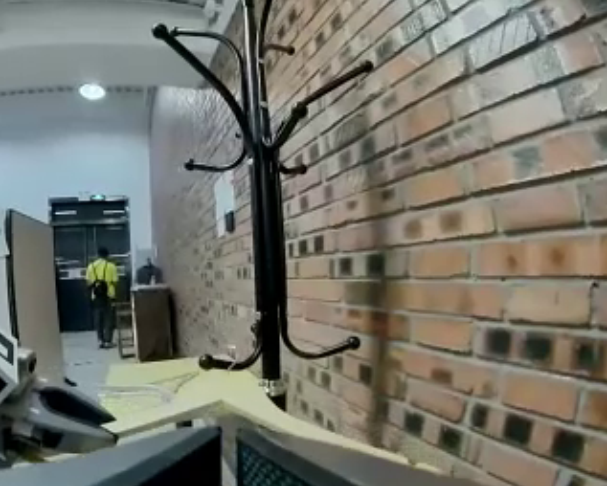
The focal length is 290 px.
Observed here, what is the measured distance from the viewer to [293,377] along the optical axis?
0.85 metres

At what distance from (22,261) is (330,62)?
2.37m

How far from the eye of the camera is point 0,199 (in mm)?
2876

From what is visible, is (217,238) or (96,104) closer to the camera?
(217,238)

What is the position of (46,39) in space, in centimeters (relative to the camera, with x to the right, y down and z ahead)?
(-135.9, -127.3, 110.9)

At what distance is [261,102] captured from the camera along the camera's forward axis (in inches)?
18.32

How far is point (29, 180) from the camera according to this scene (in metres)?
3.14

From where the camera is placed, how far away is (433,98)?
0.49 metres

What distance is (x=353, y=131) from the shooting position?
65.2cm

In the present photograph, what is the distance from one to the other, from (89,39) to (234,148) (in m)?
1.19

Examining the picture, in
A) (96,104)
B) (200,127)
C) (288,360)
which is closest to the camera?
(288,360)

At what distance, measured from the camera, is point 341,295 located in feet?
2.26

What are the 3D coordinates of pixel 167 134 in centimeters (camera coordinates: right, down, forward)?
(-130.6, -113.2, 266.3)

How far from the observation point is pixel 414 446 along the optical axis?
0.48 meters

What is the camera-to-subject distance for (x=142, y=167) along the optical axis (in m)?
4.05

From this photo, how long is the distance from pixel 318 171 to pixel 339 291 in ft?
1.01

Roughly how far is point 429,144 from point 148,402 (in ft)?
3.33

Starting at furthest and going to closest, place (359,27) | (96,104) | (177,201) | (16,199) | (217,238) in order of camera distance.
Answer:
(96,104)
(16,199)
(177,201)
(217,238)
(359,27)

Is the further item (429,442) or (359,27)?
(359,27)

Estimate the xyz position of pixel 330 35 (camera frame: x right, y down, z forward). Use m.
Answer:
(0.091, -0.525, 0.692)

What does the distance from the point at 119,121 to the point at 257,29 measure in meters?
4.70

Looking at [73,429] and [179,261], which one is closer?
[73,429]

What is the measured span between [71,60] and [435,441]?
2354 mm
